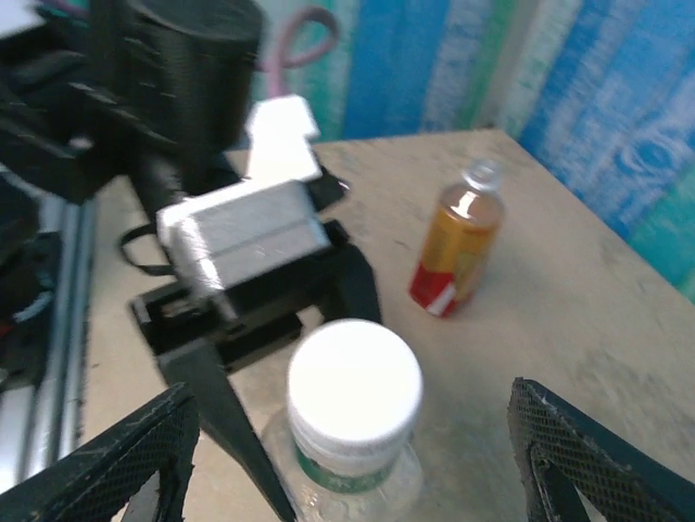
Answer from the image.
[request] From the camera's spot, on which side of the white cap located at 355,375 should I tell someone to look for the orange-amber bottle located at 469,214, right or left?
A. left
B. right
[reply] B
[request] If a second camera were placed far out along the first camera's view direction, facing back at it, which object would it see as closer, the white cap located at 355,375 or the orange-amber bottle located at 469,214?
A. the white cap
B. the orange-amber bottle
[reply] B
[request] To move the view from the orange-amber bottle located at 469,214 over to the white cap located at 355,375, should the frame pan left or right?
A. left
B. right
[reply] A
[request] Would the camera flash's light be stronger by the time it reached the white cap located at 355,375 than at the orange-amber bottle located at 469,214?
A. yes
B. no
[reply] A
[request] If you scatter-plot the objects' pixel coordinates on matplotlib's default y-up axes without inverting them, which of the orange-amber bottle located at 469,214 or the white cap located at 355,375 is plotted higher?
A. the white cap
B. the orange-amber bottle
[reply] A
